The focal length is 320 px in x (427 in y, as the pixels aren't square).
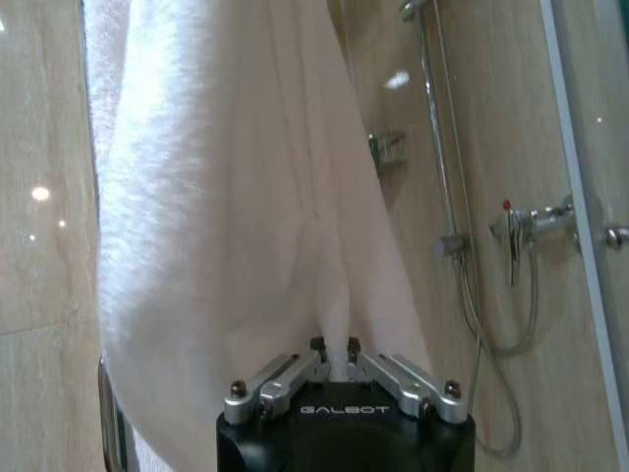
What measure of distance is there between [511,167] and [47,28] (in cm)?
111.5

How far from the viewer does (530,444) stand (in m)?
0.65

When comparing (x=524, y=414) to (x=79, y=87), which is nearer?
(x=524, y=414)

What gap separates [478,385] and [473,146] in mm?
406

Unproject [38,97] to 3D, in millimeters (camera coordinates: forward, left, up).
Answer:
(779, 684, 269)

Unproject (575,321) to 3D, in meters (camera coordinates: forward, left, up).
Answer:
(0.556, -0.450, -0.101)

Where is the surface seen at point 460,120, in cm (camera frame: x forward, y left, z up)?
(71.9, -32.1, 20.9)

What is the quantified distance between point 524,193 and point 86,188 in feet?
3.27

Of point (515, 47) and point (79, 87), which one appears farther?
point (79, 87)

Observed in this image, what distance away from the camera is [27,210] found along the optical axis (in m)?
0.75

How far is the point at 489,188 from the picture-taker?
67.8 cm

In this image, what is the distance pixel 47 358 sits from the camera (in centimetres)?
74.5

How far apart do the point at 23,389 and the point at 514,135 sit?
3.742 feet

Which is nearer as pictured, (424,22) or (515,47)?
(515,47)

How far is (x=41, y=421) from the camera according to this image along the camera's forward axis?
73.2 centimetres

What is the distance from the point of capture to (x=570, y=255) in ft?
1.83

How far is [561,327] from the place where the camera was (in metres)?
0.57

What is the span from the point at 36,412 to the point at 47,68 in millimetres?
620

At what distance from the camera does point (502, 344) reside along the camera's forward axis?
0.68 m

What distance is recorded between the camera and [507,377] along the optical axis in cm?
67.2

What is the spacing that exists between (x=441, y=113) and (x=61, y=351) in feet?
3.25
